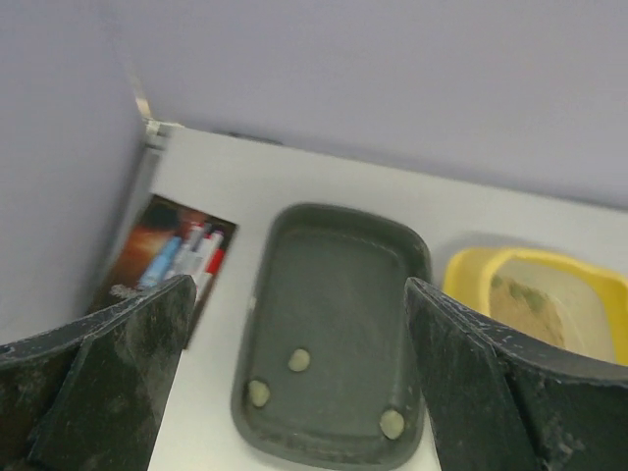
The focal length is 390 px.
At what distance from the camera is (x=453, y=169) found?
2.417 ft

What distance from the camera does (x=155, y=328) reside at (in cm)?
9.9

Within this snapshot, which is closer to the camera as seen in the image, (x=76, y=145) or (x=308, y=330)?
(x=76, y=145)

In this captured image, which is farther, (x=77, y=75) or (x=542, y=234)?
(x=542, y=234)

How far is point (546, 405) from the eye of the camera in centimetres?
7.6

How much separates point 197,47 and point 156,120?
0.681 ft

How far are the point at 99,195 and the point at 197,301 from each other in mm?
207

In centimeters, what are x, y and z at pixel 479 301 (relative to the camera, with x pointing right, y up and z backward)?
(21.8, -8.3, -50.1)

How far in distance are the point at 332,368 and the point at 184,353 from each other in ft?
0.70

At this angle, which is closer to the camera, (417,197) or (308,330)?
(308,330)

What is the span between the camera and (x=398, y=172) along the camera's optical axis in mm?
733

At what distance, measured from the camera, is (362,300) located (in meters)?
0.62

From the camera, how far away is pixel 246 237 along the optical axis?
62.9 cm

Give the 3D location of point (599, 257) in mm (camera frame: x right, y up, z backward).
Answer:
(552, -37, -731)

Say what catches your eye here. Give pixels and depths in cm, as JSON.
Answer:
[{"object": "tray", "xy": [334, 264], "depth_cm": 63.4}]

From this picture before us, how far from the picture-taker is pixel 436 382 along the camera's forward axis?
12.3 cm

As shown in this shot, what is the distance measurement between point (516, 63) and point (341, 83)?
9.27 inches

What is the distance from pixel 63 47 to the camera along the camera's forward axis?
41.0 centimetres
